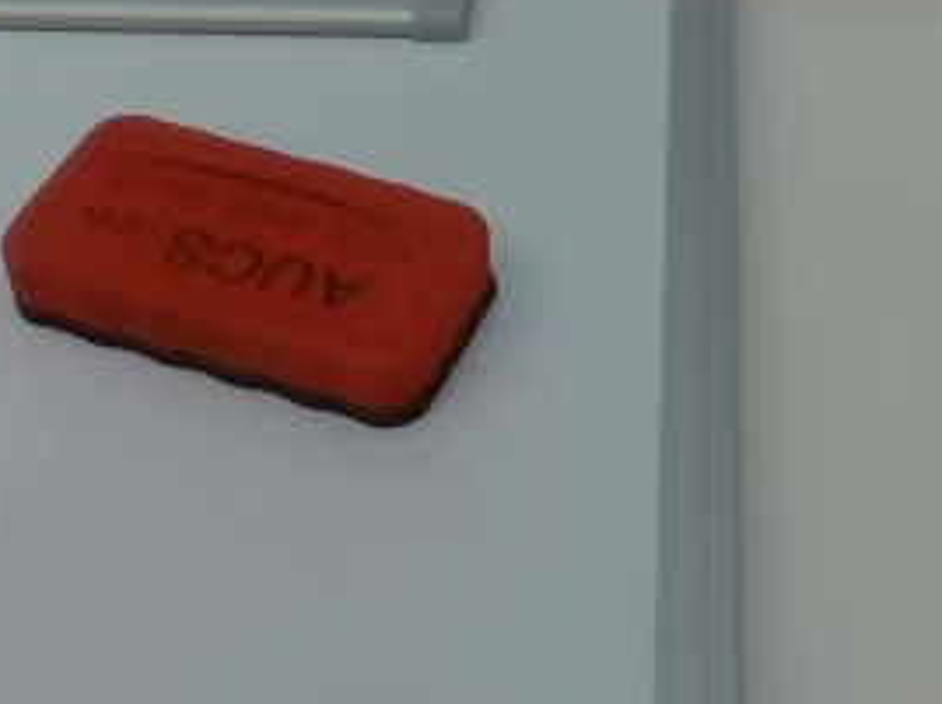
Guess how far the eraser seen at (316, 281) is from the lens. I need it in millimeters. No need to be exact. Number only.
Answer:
457
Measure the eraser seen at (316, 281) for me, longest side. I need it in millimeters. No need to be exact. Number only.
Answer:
102
